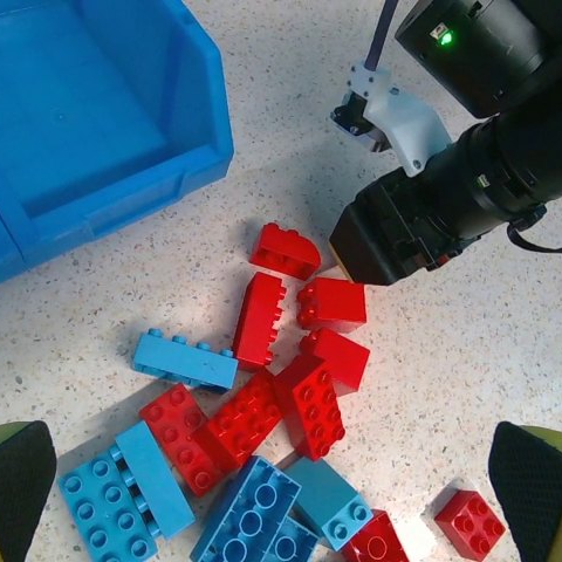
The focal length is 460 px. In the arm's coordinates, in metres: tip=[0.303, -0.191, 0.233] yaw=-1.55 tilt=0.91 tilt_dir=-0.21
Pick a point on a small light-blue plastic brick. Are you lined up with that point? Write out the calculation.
Small light-blue plastic brick: pixel (116, 535)
Going straight down, the gripper lands at: (177, 466)
Gap right in the picture ≈ -0.031 m
Gap up in the picture ≈ -0.036 m
Picture right, in the arm's axes = (cos(yaw), sin(yaw)) = (cos(-1.55), sin(-1.55)) = (0.021, -1.000)
Picture up, in the arm's axes = (-sin(yaw), cos(yaw)) = (1.000, 0.021)
Move = gap right × picture right + gap up × picture up = -0.031 × (0.021, -1.000) + (-0.036) × (1.000, 0.021) = (-0.037, 0.030) m
New position = tip + move = (0.303, -0.191) + (-0.037, 0.030) = (0.266, -0.161) m
Length of the move = √((-0.037)² + 0.030²) = 0.048 m
Lined up (within 0.02 m)? 0.048 ≥ 0.02, so no
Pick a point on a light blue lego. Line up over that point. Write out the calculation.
Light blue lego: pixel (244, 523)
Going straight down, the gripper lands at: (177, 466)
Gap right in the picture ≈ 0.037 m
Gap up in the picture ≈ -0.030 m
Picture right, in the arm's axes = (cos(yaw), sin(yaw)) = (cos(-1.55), sin(-1.55)) = (0.021, -1.000)
Picture up, in the arm's axes = (-sin(yaw), cos(yaw)) = (1.000, 0.021)
Move = gap right × picture right + gap up × picture up = 0.037 × (0.021, -1.000) + (-0.030) × (1.000, 0.021) = (-0.029, -0.038) m
New position = tip + move = (0.303, -0.191) + (-0.029, -0.038) = (0.274, -0.229) m
Length of the move = √((-0.029)² + (-0.038)²) = 0.048 m
Already lined up (within 0.02 m)? 0.048 ≥ 0.02, so no
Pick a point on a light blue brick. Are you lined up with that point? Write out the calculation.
Light blue brick: pixel (137, 447)
Going straight down, the gripper lands at: (177, 466)
Gap right in the picture ≈ -0.025 m
Gap up in the picture ≈ 0.010 m
Picture right, in the arm's axes = (cos(yaw), sin(yaw)) = (cos(-1.55), sin(-1.55)) = (0.021, -1.000)
Picture up, in the arm's axes = (-sin(yaw), cos(yaw)) = (1.000, 0.021)
Move = gap right × picture right + gap up × picture up = -0.025 × (0.021, -1.000) + 0.010 × (1.000, 0.021) = (0.009, 0.025) m
New position = tip + move = (0.303, -0.191) + (0.009, 0.025) = (0.312, -0.166) m
Length of the move = √(0.009² + 0.025²) = 0.027 m
Lined up (within 0.02 m)? 0.027 ≥ 0.02, so no
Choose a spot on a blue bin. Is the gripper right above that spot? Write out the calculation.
Blue bin: pixel (82, 108)
Going straight down, the gripper lands at: (177, 466)
Gap right in the picture ≈ -0.098 m
Gap up in the picture ≈ 0.262 m
Picture right, in the arm's axes = (cos(yaw), sin(yaw)) = (cos(-1.55), sin(-1.55)) = (0.021, -1.000)
Picture up, in the arm's axes = (-sin(yaw), cos(yaw)) = (1.000, 0.021)
Move = gap right × picture right + gap up × picture up = -0.098 × (0.021, -1.000) + 0.262 × (1.000, 0.021) = (0.260, 0.104) m
New position = tip + move = (0.303, -0.191) + (0.260, 0.104) = (0.563, -0.087) m
Length of the move = √(0.260² + 0.104²) = 0.280 m
Lined up (within 0.02 m)? 0.280 ≥ 0.02, so no
